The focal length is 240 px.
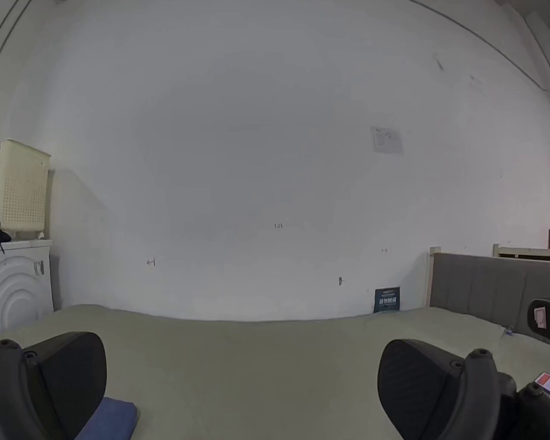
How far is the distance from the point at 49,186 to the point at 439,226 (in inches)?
74.63

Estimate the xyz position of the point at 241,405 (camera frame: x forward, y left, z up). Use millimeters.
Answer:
(398, 56, -376)

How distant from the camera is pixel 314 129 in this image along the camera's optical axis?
976 millimetres

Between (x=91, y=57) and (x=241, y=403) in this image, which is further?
(x=91, y=57)

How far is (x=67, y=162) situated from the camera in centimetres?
80.6

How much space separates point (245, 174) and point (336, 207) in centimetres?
39.2

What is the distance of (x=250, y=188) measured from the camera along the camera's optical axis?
0.935 meters

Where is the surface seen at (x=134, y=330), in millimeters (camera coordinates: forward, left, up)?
(682, 474, -383)

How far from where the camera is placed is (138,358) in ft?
1.692

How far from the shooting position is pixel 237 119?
3.060 feet

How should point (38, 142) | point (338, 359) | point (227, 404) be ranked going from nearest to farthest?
point (227, 404)
point (338, 359)
point (38, 142)

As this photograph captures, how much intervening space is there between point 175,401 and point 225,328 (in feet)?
1.372

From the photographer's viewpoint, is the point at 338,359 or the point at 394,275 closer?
the point at 338,359

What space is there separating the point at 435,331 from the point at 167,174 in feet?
3.850

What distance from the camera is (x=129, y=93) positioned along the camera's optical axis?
0.859m

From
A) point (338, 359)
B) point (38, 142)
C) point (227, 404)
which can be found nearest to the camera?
point (227, 404)

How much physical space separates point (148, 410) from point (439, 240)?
131.7 cm

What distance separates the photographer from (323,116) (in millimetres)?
984

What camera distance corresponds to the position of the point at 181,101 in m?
0.900

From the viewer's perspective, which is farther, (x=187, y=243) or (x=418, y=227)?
(x=418, y=227)

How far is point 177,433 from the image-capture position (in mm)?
291

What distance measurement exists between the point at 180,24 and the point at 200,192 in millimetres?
902

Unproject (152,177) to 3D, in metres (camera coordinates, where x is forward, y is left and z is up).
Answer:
(0.873, 0.483, 0.173)
